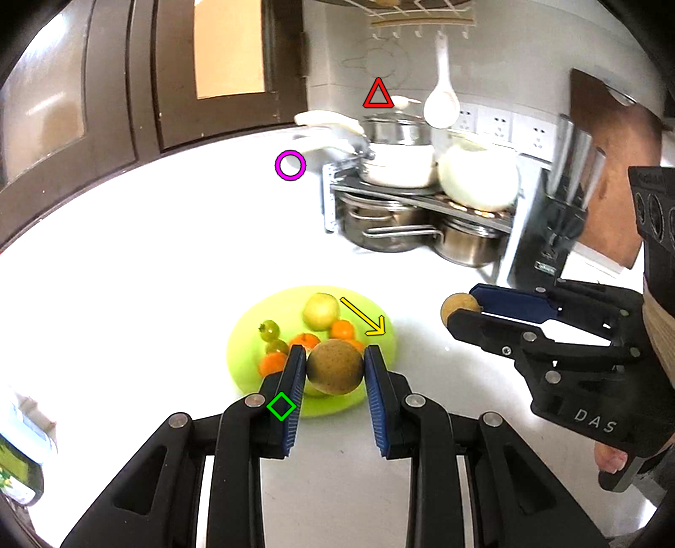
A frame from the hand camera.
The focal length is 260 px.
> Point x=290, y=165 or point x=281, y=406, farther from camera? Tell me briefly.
It would be point x=290, y=165.
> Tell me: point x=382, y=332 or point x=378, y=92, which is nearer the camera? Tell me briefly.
It's point x=382, y=332.
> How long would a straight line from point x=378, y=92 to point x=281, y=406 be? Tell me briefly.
24.0 inches or so.
